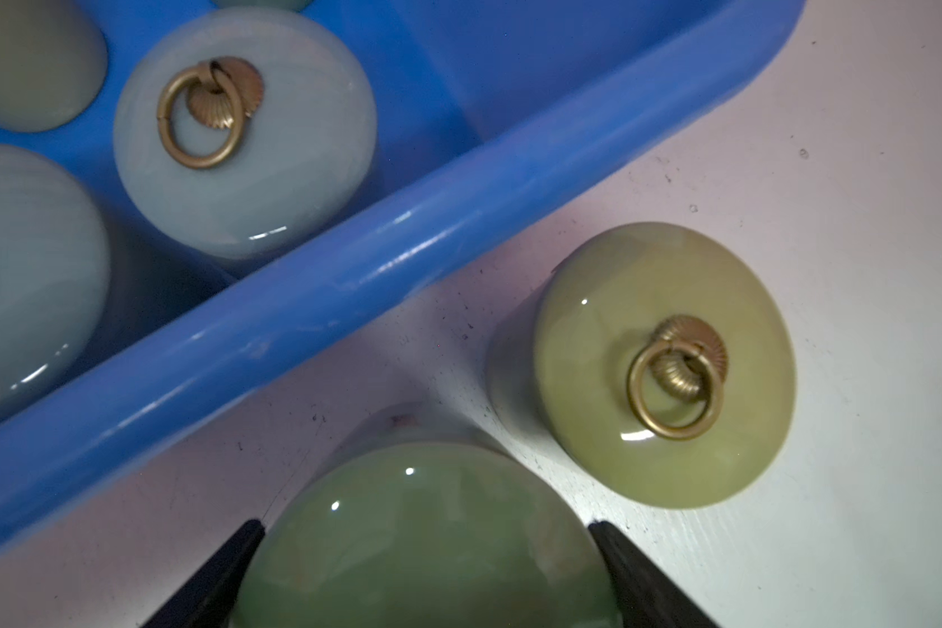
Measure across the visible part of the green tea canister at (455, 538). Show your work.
Physical size ≈ 6.7 cm
Edges: (264, 538), (591, 538)
Size in the image = 591 − 264 = 327 px
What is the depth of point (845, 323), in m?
0.20
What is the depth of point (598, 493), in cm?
18.6
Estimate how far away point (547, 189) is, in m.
0.08
